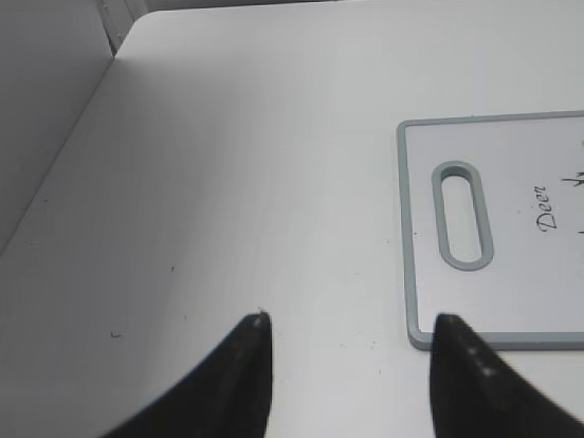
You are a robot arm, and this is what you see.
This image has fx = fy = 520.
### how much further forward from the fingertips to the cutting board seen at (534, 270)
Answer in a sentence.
The forward distance from the fingertips along the gripper's axis to the cutting board is 236 millimeters.

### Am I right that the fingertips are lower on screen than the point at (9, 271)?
Yes.

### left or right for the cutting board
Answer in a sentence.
The cutting board lies to the gripper's right.

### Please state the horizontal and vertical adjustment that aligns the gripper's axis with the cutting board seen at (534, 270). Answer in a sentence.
In the gripper frame, pointing the fingers straight at the cutting board seen at (534, 270) calls for a shift of 136 millimeters right and 97 millimeters down.

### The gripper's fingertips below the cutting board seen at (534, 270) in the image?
Yes.

